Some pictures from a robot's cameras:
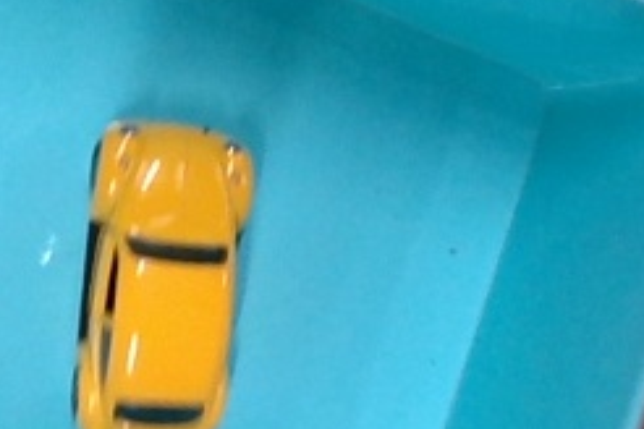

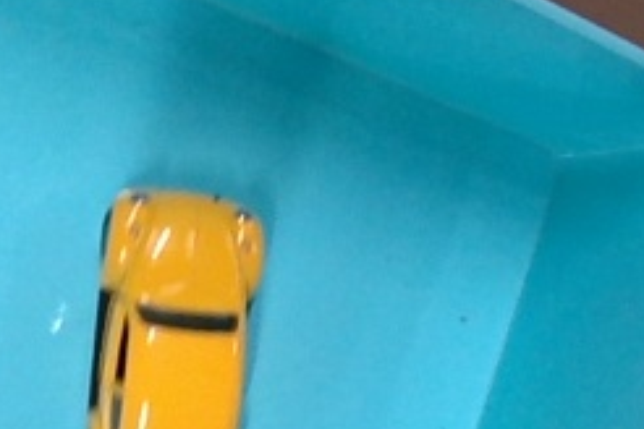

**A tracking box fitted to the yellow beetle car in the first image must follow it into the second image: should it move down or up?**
down

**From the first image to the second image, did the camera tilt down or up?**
up

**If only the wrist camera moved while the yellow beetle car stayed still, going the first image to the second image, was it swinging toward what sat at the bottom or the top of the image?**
the top

